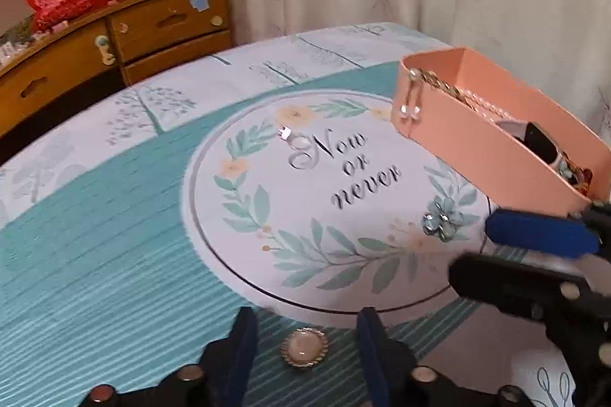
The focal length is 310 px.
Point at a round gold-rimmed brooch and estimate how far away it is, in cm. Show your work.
Position in the image: (305, 348)
Endpoints: (288, 365), (322, 331)
Apparent span = √((322 - 288)² + (365 - 331)²) = 48 px
Physical span ≈ 2.0 cm
Depth = focal length × physical span / apparent span = 310 × 2.0 / 48 = 12.9 cm
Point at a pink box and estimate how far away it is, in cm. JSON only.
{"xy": [469, 136], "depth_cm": 16.2}
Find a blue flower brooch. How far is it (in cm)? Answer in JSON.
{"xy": [442, 220], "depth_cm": 16.2}
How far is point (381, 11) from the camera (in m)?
0.441
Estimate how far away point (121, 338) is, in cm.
12.4
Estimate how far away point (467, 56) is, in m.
0.229
